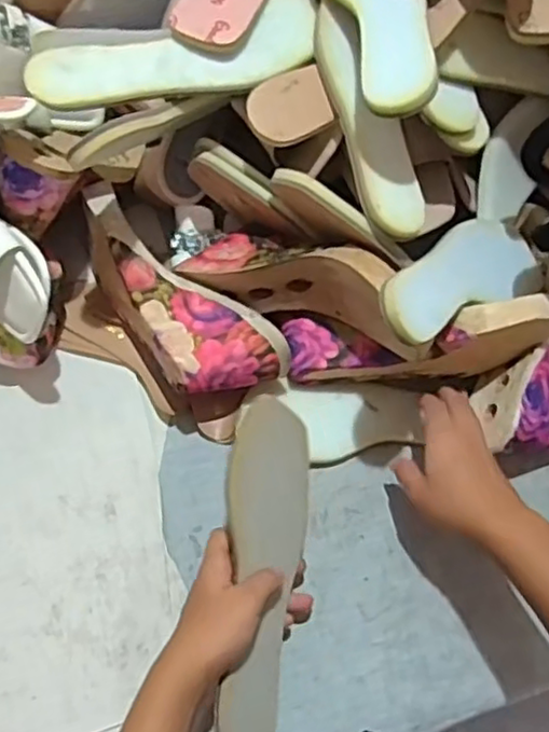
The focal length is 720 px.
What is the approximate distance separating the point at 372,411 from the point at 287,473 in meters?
0.120

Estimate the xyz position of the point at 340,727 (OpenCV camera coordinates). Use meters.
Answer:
(0.048, 0.266, 0.518)

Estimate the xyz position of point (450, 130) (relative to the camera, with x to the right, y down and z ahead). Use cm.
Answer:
(13.5, -18.0, 56.0)

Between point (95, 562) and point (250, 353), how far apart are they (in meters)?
0.208

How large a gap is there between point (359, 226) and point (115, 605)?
0.343 meters

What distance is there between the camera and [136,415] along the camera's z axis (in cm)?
61.5

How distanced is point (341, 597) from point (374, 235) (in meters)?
0.283

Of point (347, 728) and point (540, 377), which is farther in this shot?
point (540, 377)

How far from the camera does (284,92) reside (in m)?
0.555

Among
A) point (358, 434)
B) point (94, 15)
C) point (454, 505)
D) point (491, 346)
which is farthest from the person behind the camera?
point (94, 15)

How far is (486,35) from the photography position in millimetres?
576

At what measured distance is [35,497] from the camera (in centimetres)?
58.3

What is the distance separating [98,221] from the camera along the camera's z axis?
599mm

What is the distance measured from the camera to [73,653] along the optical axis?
0.535m

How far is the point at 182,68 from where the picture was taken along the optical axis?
1.833 feet

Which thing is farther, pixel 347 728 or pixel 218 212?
pixel 218 212

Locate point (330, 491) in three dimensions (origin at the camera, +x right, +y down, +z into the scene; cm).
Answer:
(4.7, 10.6, 60.1)

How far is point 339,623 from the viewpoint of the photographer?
556 millimetres

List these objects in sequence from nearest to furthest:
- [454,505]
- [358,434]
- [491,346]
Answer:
[454,505], [491,346], [358,434]

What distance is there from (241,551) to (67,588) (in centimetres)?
15.2

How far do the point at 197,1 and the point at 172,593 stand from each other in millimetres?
465

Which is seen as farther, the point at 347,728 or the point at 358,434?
the point at 358,434

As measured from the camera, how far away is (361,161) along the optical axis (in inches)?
21.06
